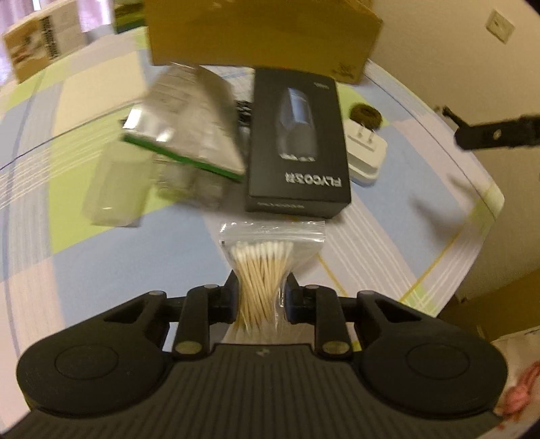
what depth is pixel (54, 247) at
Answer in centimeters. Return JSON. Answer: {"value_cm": 18.3}
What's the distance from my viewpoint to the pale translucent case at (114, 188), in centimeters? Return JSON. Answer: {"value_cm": 22.2}
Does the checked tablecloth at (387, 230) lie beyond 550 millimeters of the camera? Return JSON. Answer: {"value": false}
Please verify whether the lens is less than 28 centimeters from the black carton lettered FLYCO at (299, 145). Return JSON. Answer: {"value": true}
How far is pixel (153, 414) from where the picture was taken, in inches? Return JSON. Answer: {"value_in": 1.4}
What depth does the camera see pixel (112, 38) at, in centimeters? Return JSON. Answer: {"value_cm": 38.3}
